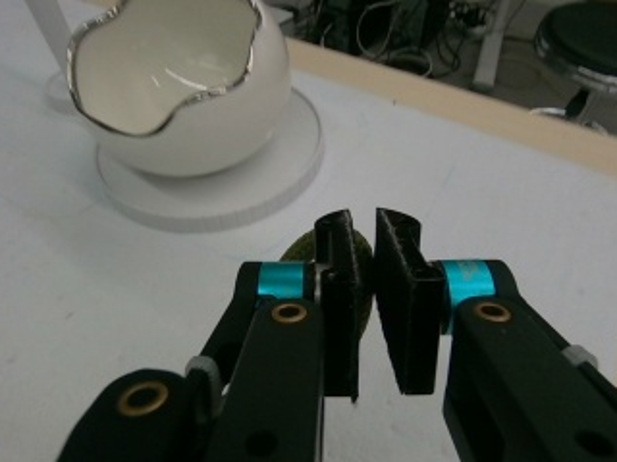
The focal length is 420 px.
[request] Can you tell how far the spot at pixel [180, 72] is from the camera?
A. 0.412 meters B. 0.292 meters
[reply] B. 0.292 meters
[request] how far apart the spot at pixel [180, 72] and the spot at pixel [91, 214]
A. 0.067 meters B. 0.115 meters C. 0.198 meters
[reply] B. 0.115 meters
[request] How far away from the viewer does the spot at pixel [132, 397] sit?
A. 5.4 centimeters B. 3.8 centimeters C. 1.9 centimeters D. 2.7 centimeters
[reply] A. 5.4 centimeters
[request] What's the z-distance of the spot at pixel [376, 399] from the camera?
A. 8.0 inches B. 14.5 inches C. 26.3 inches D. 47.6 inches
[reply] A. 8.0 inches
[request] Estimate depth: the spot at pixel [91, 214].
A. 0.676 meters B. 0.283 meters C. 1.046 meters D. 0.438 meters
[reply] B. 0.283 meters
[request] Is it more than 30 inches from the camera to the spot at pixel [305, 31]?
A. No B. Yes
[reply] B. Yes
